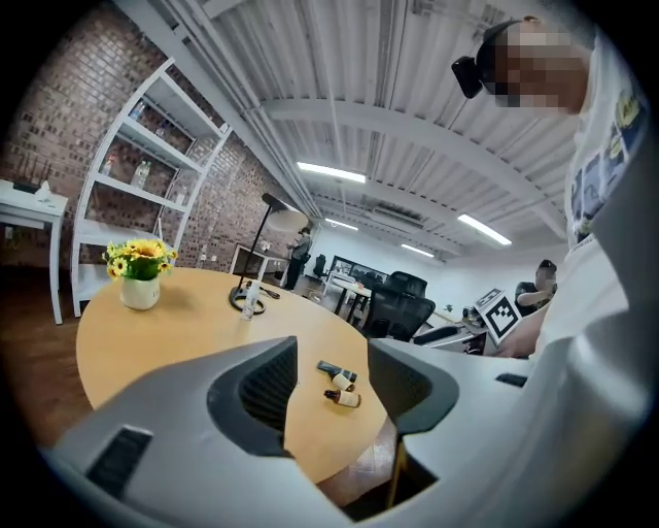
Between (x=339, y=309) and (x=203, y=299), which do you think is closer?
(x=203, y=299)

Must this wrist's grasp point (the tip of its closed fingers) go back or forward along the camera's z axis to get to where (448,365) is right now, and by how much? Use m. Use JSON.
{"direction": "back", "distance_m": 0.052}

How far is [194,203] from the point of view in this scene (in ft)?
5.564

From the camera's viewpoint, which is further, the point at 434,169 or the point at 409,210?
the point at 409,210

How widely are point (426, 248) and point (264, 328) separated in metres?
5.675

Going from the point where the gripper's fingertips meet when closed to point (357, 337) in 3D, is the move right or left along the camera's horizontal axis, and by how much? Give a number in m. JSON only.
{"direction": "right", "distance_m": 0.111}

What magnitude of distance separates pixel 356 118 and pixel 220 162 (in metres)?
2.027

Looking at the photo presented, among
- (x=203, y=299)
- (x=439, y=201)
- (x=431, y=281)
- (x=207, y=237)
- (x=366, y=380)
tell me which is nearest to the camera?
(x=366, y=380)

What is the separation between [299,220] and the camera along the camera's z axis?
55.6 cm

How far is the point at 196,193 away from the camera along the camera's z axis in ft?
3.960

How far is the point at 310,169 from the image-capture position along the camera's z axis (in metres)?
2.461

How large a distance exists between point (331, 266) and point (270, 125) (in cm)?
427.3

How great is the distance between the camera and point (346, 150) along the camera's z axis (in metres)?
2.482

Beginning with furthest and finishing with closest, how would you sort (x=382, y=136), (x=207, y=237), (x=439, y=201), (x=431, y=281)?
1. (x=431, y=281)
2. (x=439, y=201)
3. (x=207, y=237)
4. (x=382, y=136)

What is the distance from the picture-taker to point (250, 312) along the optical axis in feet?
1.583

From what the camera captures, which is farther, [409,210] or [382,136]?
[409,210]

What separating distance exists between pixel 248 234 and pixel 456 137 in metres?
3.787

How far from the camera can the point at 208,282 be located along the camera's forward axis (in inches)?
24.28

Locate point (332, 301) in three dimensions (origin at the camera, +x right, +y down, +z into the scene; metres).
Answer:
(-0.015, 1.169, 4.256)

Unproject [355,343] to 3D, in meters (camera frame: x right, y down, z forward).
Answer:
(0.099, 0.361, 0.615)

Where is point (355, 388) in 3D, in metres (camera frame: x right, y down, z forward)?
(0.062, 0.343, 0.344)

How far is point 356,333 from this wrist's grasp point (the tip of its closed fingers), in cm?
70.6

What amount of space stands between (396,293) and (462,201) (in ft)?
9.408

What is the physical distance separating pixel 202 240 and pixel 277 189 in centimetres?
215.7

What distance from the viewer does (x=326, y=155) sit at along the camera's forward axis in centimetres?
279.1

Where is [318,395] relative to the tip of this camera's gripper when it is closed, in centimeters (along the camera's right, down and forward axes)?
(-4.0, 25.4, 17.6)

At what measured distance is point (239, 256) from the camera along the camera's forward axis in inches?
118.60
